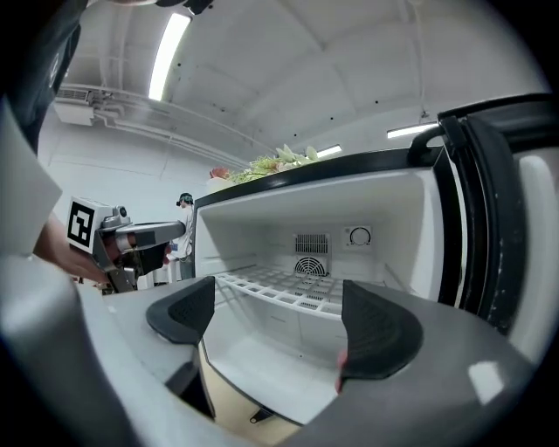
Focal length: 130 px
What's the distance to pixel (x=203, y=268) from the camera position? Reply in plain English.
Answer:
Approximately 0.27 m.
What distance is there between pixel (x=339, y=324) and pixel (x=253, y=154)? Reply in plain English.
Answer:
They're about 4.59 m apart.
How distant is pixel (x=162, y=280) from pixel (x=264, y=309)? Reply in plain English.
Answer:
It's about 2.77 m.
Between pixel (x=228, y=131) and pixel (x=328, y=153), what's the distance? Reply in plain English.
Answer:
It's about 2.80 m.
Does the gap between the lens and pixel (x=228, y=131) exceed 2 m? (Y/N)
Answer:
Y
